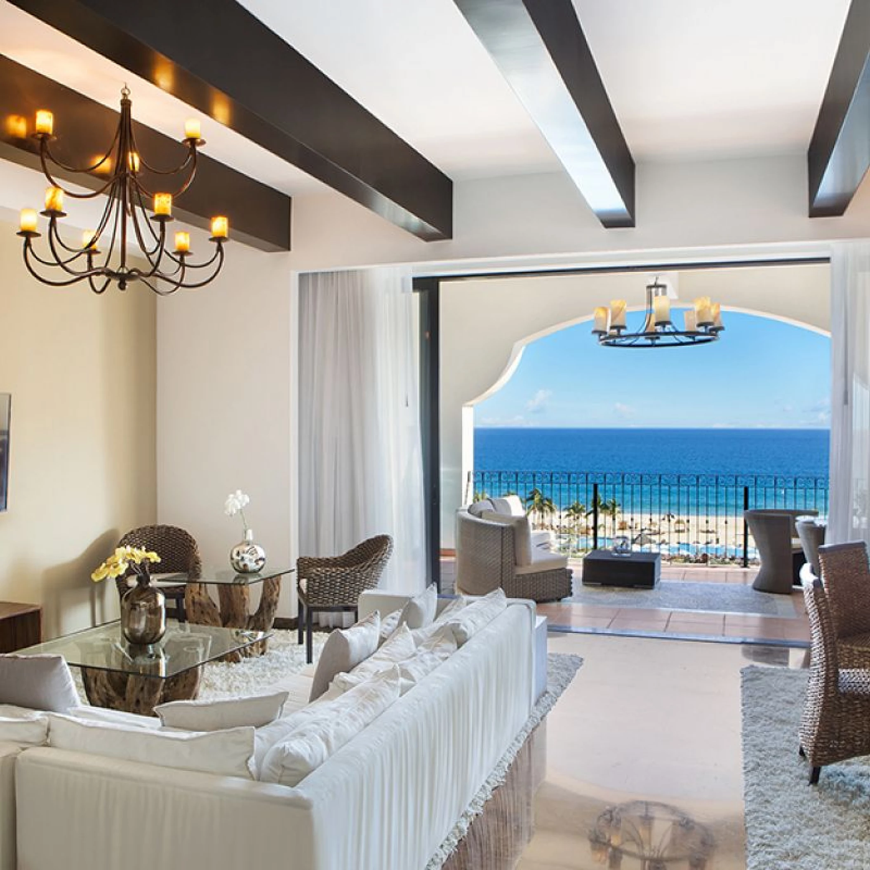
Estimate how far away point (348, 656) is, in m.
3.451
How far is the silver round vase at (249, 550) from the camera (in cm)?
571.5
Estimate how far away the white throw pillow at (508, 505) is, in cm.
900.8
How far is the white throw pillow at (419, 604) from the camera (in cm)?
410.5
